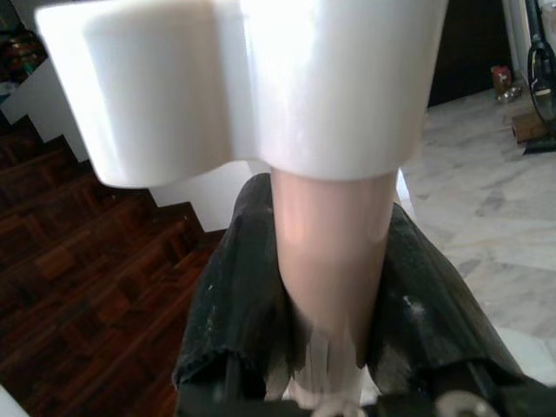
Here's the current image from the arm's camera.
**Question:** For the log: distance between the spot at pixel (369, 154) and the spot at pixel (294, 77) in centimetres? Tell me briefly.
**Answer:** About 1.9 centimeters.

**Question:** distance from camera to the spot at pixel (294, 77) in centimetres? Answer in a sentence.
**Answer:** The depth is 5.7 centimeters.

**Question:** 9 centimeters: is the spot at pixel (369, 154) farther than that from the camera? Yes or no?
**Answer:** no

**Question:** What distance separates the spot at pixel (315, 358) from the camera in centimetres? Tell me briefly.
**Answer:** Depth: 6.5 centimeters.

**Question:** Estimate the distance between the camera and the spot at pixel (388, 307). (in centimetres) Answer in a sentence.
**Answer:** I'd estimate 6.0 centimeters.

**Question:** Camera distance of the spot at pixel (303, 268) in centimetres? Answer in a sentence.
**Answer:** I'd say 5.7 centimeters.

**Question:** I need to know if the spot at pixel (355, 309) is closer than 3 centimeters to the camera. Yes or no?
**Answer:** no

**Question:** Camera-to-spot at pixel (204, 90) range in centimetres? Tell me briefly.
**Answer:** 6.3 centimeters or so.

